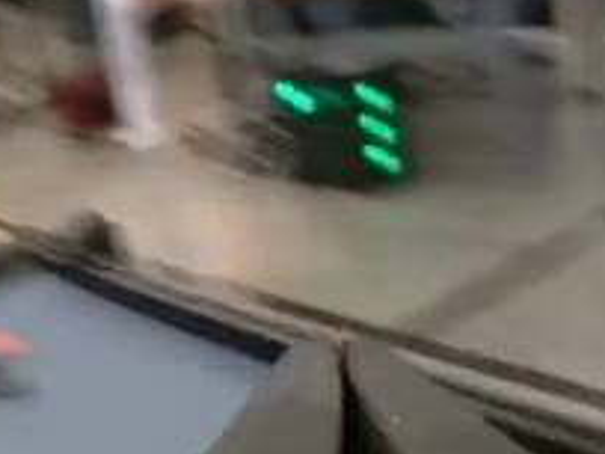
**Pixel (378, 60) or pixel (591, 375), which one's closer?**
pixel (591, 375)

**Pixel (315, 1) or pixel (43, 34), which one's closer?**
pixel (315, 1)

**How far does pixel (235, 221) lie from the point of view of this shot? In m, please. Round it.**
3.6 metres

**I'm checking: pixel (526, 143) further than 2 metres from the camera? Write 1 for yes and 0 for no.**
1

**I need to know: is pixel (529, 28) over 6 metres from the camera? Write 1 for yes and 0 for no.**
0

